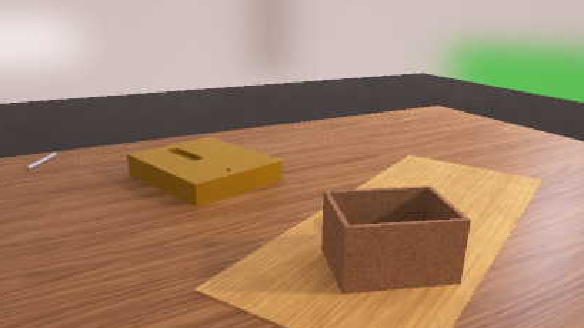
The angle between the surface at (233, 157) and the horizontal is 0 degrees.
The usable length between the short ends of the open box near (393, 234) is 103 mm.
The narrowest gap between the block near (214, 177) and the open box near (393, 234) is 184 mm.
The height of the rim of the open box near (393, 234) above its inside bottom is 60 mm.
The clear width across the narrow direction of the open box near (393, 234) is 78 mm.
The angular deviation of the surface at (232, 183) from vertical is 1 degree.
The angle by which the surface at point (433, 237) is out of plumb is 0 degrees.
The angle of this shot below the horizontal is 18 degrees.
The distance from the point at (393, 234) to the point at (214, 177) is 285 mm.
